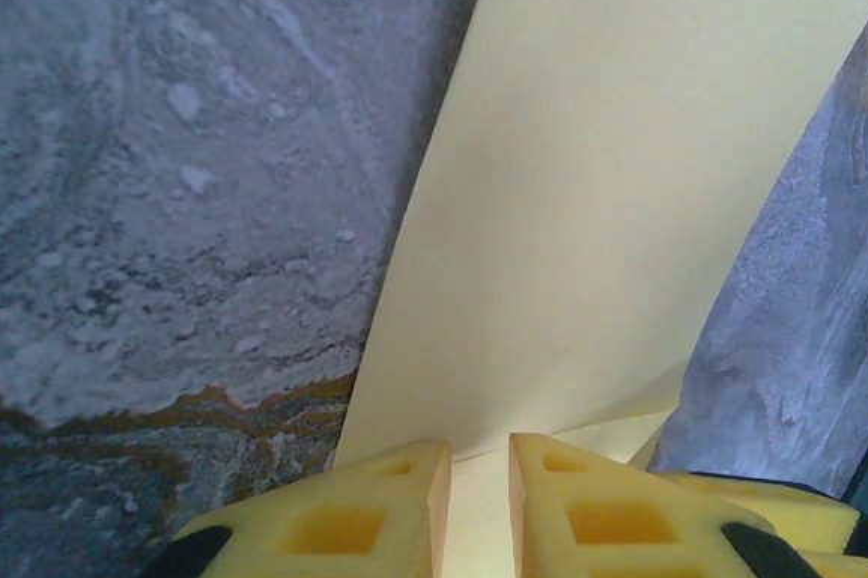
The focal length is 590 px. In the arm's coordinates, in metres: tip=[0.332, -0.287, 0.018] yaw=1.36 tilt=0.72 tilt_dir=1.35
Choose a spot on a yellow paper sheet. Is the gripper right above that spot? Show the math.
Yellow paper sheet: at (664, 29)
Spot straight below the gripper: (458, 455)
Gap right in the image ≈ 0.039 m
Gap up in the image ≈ 0.062 m
Image right, in the arm's axes = (cos(yaw), sin(yaw)) = (cos(1.36), sin(1.36)) = (0.209, 0.978)
Image up, in the arm's axes = (-sin(yaw), cos(yaw)) = (-0.978, 0.209)
Move = gap right * image right + gap up * image up = 0.039 * (0.209, 0.978) + 0.062 * (-0.978, 0.209) = (-0.052, 0.051) m
Target = tip + move = (0.332, -0.287) + (-0.052, 0.051) = (0.280, -0.236) m
Distance to move = sqrt((-0.052)^2 + 0.051^2) = 0.073 m
Lined up (within 0.02 m)? 0.073 >= 0.02, so no
